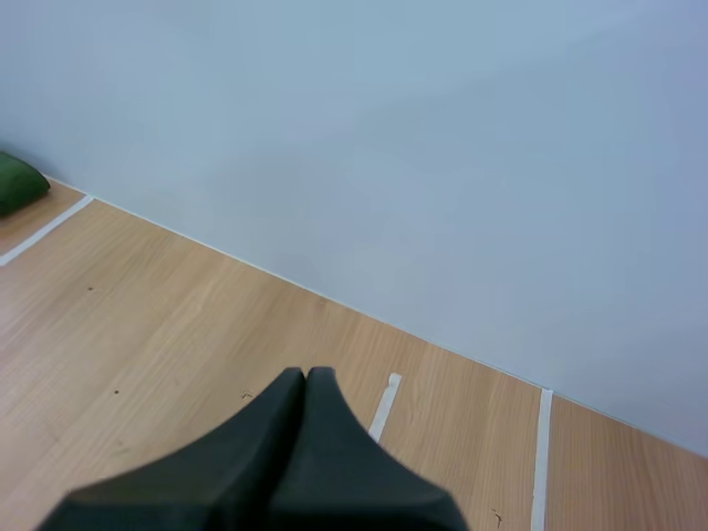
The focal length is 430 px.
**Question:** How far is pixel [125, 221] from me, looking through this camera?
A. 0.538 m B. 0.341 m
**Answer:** A. 0.538 m

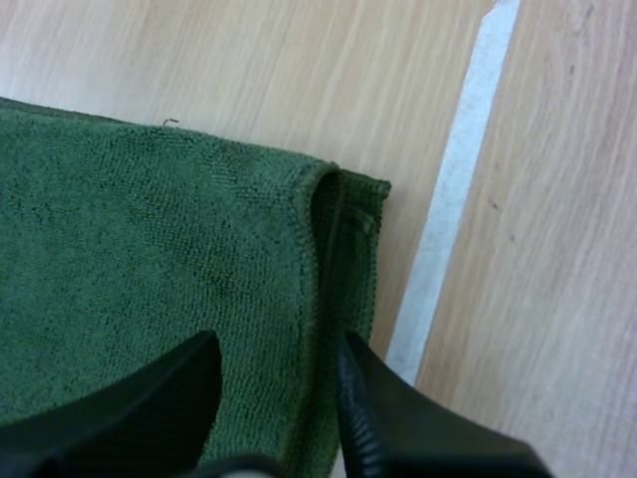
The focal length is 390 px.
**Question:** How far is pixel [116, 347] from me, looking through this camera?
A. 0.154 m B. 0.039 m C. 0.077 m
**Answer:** A. 0.154 m

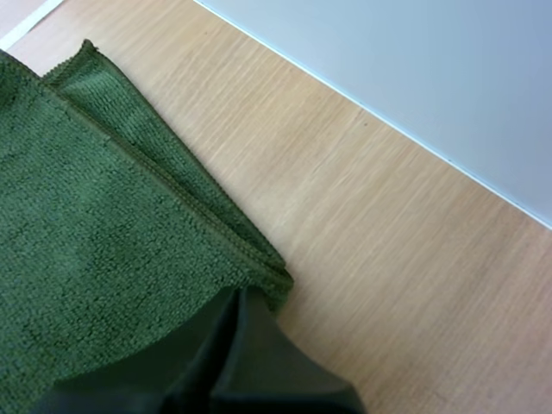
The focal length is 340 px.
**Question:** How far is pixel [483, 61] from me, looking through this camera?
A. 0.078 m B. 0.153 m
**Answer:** B. 0.153 m

